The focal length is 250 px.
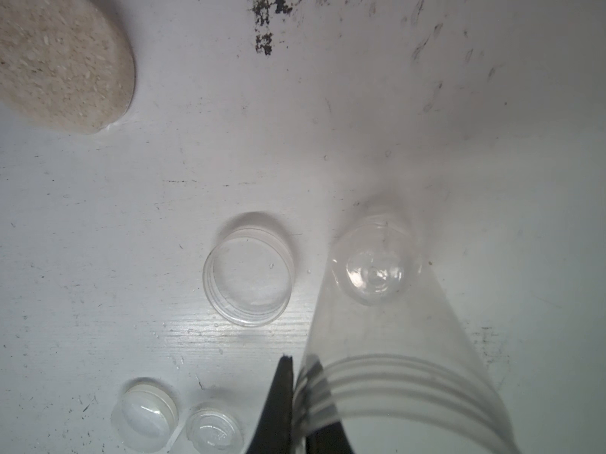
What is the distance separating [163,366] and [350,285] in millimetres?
175

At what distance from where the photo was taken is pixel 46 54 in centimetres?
15.4

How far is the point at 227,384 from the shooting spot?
0.710ft

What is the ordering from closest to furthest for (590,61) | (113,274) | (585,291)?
(590,61) < (585,291) < (113,274)

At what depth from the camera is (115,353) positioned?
0.222 m

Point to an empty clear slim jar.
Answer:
[389,334]

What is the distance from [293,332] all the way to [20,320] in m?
0.248

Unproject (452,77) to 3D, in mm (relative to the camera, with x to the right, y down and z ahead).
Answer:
(91, -85, 155)

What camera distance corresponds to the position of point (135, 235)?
197mm

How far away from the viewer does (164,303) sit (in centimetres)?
20.7

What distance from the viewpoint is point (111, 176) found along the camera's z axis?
0.621ft

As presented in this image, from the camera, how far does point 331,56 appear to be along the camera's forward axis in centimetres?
15.9

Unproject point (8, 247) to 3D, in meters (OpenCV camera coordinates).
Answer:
(-0.249, 0.016, 0.211)

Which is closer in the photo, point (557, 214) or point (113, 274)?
point (557, 214)

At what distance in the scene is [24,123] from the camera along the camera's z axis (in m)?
0.188

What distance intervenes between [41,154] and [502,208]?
0.333 m

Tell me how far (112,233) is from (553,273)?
0.319 meters

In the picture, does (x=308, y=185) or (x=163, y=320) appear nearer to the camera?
(x=308, y=185)
